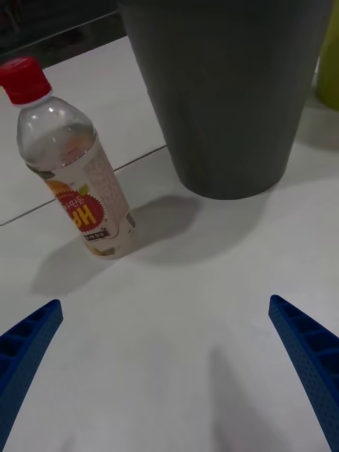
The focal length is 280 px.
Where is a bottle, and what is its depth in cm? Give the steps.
Pixel: (74, 162)
Endpoints: (40, 176), (97, 133)
Apparent size = sqrt((97 - 40)^2 + (176 - 133)^2) = 71 px
Real size ≈ 6.2 cm
Distance = focal length * real size / apparent size = 280 * 6.2 / 71 = 24.5 cm
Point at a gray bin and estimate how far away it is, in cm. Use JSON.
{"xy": [225, 91], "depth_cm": 23.3}
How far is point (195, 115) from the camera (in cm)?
26.3
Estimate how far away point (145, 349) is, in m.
0.26
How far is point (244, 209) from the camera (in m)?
0.34
